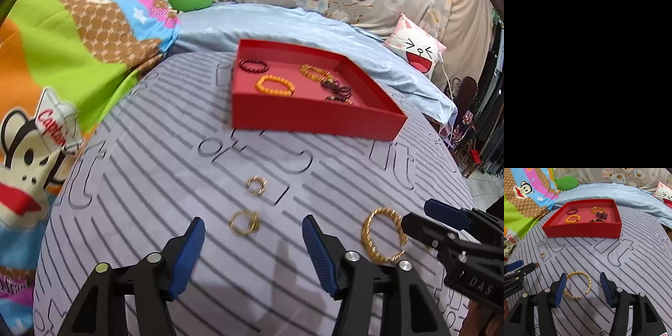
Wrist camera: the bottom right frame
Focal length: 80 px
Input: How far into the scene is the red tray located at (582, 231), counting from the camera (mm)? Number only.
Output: 214
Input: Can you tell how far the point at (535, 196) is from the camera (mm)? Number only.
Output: 399
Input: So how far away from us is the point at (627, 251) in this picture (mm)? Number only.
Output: 183
